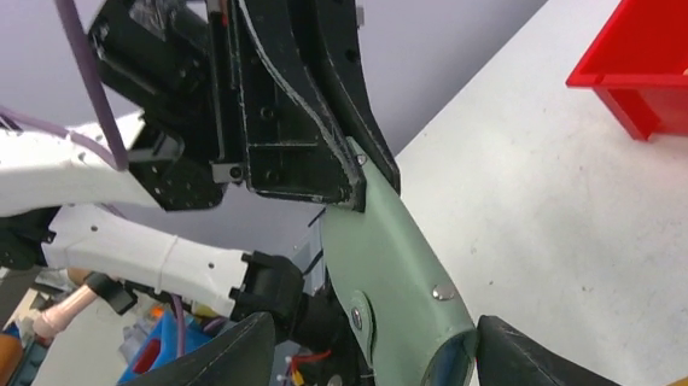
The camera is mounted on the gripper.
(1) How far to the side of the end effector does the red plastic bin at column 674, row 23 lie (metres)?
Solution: Right by 0.239 metres
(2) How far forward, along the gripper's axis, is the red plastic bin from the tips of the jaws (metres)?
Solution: Approximately 0.314 metres
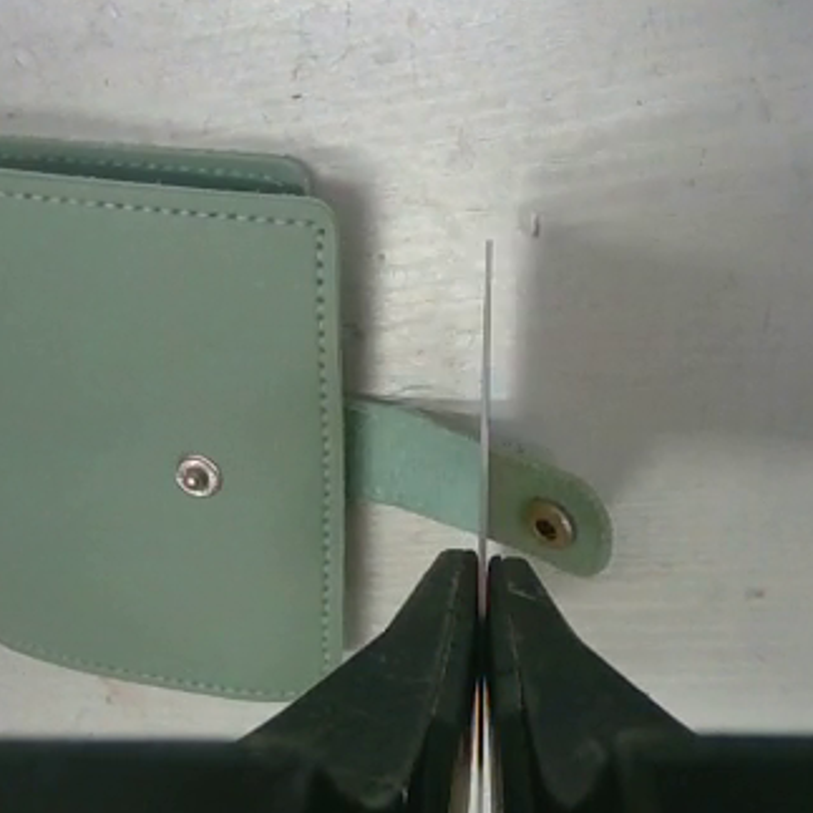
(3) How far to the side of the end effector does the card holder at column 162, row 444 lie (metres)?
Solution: Left by 0.057 metres
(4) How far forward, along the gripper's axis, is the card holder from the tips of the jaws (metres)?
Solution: Approximately 0.032 metres
